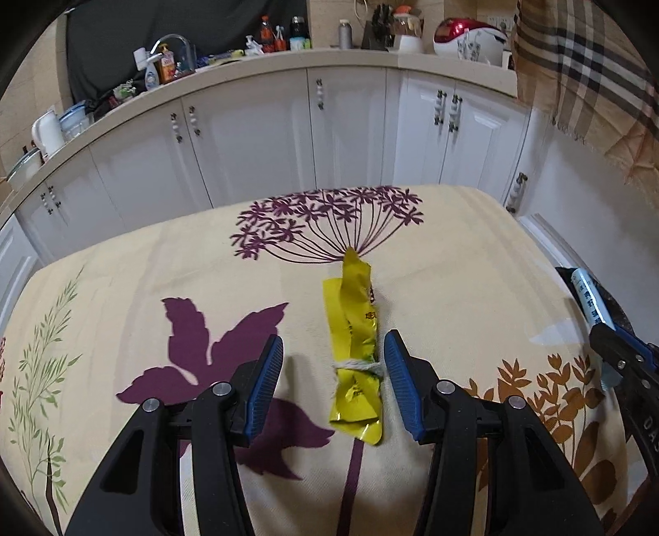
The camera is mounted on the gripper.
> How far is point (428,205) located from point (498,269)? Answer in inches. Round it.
roughly 3 in
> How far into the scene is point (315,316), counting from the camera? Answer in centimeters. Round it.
roughly 15 cm
